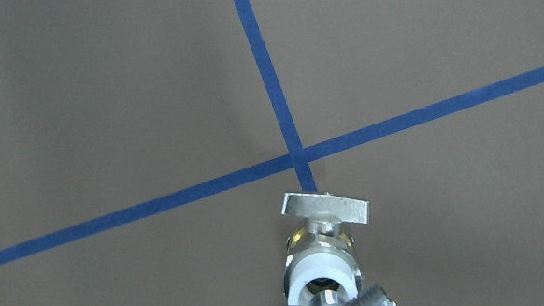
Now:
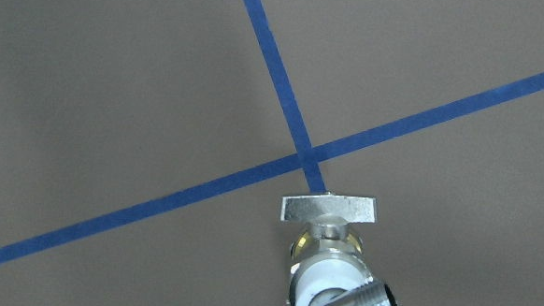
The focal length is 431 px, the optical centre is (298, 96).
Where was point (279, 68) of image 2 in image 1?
[271, 75]
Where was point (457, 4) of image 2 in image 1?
[436, 13]
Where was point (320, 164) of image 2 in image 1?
[310, 163]
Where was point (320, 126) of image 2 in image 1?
[310, 128]
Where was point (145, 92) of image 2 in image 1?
[147, 98]
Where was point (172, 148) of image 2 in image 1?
[172, 150]
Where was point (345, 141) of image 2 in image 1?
[334, 142]
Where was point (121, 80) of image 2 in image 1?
[125, 88]
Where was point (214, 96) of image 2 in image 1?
[211, 102]
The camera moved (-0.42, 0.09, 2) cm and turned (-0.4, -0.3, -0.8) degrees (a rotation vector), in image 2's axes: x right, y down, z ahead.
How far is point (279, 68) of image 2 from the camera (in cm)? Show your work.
Match in image 1: (271, 75)
Lens distortion: small
With the camera's turn undone = (271, 75) rotated by (0.4, 0.3, 0.8) degrees = (274, 72)
Shift in x = 274 − 279 = -5 px, too small to triangulate
Estimated depth ≈ 27.2 cm
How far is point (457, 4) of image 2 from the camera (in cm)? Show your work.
Match in image 1: (436, 13)
Lens distortion: small
With the camera's turn undone = (436, 13) rotated by (0.4, 0.3, 0.8) degrees = (440, 12)
Shift in x = 440 − 457 = -17 px
Pixels from centre = 440 − 298 = 142 px
Depth = (focal length × move right − pixels from centre × move ahead) ÷ shift = (431 × (-0.42) − 142 × 2) ÷ (-17) = (-181.02 − 284) ÷ (-17) = -465.02 ÷ (-17) = 27.4 cm
